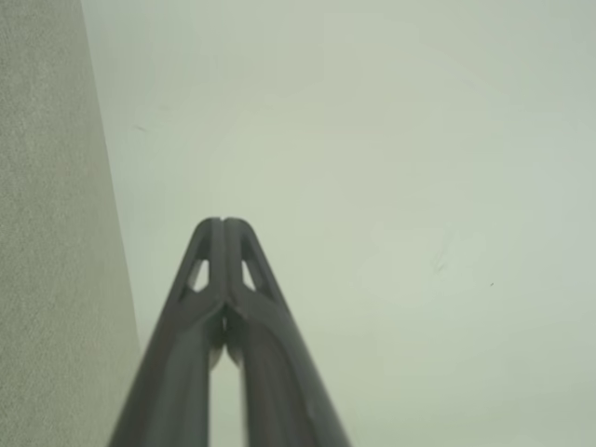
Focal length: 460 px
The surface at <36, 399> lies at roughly 26 cm from the camera.
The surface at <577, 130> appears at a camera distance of 59 cm.
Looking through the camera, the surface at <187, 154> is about 56 cm away.
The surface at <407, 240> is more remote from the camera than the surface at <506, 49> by 12 cm.
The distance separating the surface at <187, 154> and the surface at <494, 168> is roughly 38 cm.
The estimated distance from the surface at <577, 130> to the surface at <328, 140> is 29 cm.
